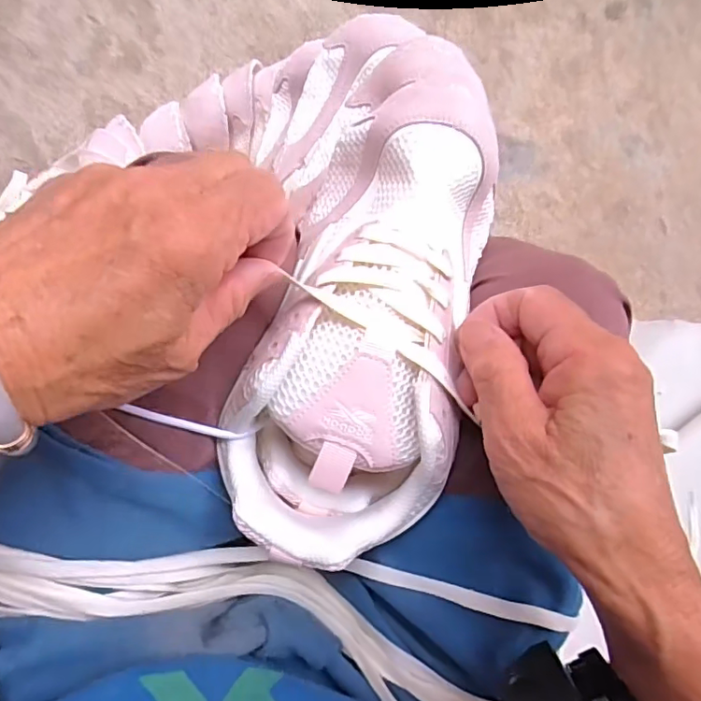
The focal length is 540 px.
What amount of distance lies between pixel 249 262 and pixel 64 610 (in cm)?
18.2

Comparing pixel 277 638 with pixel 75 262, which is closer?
pixel 75 262

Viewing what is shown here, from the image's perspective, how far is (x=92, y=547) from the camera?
24.2 centimetres

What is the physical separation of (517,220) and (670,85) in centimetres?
34.5

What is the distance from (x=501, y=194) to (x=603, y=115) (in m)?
0.211

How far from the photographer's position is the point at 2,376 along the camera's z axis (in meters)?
0.143

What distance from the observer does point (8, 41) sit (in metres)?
0.701

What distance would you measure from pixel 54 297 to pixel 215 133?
34.8 cm

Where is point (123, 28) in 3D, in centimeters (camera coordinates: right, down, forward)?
(-30.1, -42.8, 71.5)

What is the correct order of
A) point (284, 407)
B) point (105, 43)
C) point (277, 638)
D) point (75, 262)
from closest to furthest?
point (75, 262), point (284, 407), point (277, 638), point (105, 43)

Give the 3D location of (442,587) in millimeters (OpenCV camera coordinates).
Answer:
(46, 119, 271)

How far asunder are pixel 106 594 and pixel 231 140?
0.366m

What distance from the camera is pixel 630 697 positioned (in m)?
0.202

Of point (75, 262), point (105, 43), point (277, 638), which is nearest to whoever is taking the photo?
point (75, 262)

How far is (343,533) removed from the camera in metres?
0.235

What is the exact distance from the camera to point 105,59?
0.702m

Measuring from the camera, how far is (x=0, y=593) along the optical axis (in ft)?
0.791

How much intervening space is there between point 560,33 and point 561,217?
0.922 feet

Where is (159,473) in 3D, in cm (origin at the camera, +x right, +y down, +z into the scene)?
(-8.6, 5.5, 24.2)

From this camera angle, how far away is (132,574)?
0.252 meters

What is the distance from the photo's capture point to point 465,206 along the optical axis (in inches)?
10.25

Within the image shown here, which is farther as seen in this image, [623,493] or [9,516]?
[9,516]
